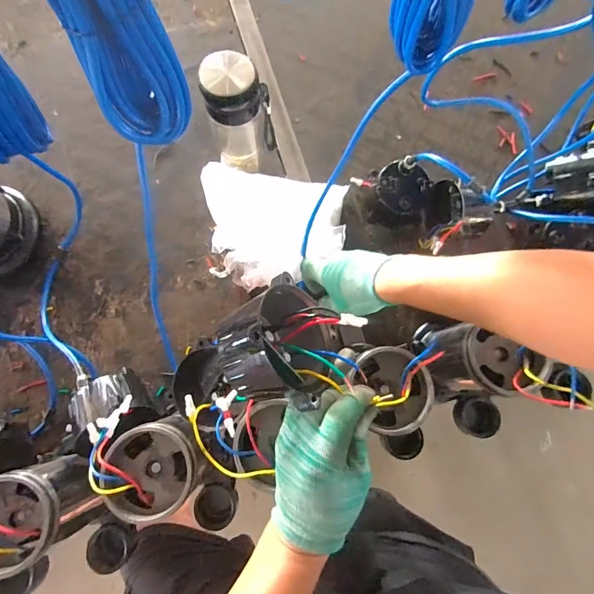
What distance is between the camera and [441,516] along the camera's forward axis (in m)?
1.194

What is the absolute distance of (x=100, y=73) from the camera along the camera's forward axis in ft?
0.794

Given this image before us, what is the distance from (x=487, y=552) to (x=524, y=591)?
0.112m

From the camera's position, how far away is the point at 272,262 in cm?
56.0

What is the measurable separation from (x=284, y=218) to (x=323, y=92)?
0.917ft

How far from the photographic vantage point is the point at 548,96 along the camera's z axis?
0.651 metres

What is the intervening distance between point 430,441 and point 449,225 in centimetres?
94.5

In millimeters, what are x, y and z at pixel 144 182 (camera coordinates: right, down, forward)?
(-164, -123, 391)

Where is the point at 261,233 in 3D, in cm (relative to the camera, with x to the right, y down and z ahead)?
(-5.5, -9.8, 56.5)

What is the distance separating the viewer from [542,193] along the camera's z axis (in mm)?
576

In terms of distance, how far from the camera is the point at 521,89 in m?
0.676

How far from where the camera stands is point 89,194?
634mm

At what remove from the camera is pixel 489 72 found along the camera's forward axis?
0.688m

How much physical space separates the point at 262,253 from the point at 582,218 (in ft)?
1.492

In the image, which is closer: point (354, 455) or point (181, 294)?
point (354, 455)

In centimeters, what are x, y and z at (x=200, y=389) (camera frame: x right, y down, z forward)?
(-11.5, 11.0, 43.3)

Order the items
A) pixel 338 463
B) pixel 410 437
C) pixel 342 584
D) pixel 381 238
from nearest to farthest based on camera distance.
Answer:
pixel 338 463
pixel 342 584
pixel 410 437
pixel 381 238

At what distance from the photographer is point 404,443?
0.500 meters

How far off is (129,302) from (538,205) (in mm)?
677

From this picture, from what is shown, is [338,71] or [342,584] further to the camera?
[338,71]

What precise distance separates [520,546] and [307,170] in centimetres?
118.6

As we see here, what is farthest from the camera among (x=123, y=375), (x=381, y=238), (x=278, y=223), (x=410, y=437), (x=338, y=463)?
(x=381, y=238)

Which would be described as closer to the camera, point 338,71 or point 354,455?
point 354,455
